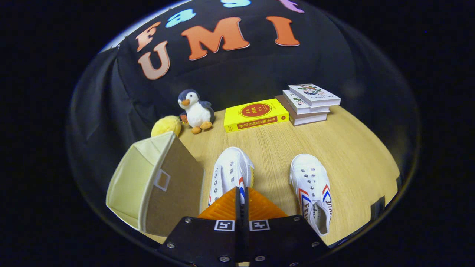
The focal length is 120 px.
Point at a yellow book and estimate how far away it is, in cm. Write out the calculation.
Position in the image: (256, 115)
Edge pixels: (224, 120), (285, 108)
Span in the image = √((285 - 224)² + (120 - 108)²) = 62 px
Physical span ≈ 27.3 cm
Depth = focal length × physical span / span in the image = 120 × 27.3 / 62 = 52.8 cm
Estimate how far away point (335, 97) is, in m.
0.375
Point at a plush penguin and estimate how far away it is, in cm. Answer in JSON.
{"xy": [195, 111], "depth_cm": 52.1}
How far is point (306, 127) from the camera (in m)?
0.417
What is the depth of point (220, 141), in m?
0.470
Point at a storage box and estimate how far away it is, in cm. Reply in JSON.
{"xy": [163, 185], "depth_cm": 17.0}
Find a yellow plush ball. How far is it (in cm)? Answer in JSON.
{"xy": [166, 125], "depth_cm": 50.3}
